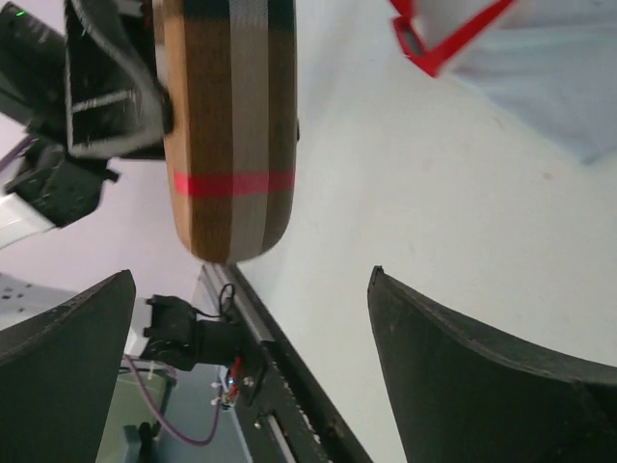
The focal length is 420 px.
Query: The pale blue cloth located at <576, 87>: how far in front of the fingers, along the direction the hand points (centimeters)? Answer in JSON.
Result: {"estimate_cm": 14.0}
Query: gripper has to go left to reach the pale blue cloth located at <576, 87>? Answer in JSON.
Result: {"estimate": false}
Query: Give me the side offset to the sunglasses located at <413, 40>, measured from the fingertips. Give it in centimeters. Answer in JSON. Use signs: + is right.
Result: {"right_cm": 14.1}
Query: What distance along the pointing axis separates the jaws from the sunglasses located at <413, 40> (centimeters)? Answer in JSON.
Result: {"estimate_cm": 27.4}
